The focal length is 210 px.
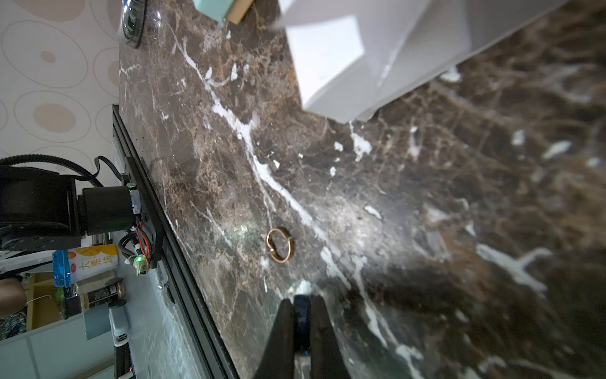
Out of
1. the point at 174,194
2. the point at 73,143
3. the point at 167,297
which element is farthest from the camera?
the point at 73,143

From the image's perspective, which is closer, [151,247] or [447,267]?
[447,267]

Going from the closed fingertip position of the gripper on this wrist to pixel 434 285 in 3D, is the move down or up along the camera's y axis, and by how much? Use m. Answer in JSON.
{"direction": "up", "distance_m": 0.020}

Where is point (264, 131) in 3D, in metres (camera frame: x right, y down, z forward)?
(-0.022, -0.032, 0.127)

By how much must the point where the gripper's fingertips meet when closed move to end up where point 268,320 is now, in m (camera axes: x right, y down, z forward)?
(-0.022, 0.029, 0.042)

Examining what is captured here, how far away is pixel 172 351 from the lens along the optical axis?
10.87 inches

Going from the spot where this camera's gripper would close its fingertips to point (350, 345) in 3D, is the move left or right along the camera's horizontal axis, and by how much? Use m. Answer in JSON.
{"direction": "right", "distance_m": 0.021}

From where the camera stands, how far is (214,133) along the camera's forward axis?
169mm

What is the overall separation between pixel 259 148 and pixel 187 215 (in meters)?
0.141

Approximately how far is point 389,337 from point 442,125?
0.247 ft

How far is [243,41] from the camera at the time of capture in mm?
135

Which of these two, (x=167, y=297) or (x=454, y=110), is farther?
(x=167, y=297)

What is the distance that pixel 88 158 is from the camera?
20.32 inches

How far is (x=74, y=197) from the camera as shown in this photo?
0.278 m

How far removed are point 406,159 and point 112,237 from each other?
792 millimetres

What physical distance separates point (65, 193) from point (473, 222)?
16.32 inches

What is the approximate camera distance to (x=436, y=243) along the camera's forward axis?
70 millimetres

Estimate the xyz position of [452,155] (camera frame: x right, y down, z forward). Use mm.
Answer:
(47, -10, 66)

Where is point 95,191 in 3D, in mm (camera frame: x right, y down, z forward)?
(-285, 4, 291)

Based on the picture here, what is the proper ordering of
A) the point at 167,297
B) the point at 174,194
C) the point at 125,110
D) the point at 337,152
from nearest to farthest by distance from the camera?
the point at 337,152
the point at 174,194
the point at 167,297
the point at 125,110

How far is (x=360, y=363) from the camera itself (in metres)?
0.093

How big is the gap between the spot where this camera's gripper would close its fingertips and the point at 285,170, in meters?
0.065

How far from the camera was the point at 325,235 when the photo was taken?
0.331ft

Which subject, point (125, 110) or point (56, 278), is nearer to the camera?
point (125, 110)

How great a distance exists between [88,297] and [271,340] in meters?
0.675

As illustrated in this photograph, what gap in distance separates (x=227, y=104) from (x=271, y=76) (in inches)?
1.97

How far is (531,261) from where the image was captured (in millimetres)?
56
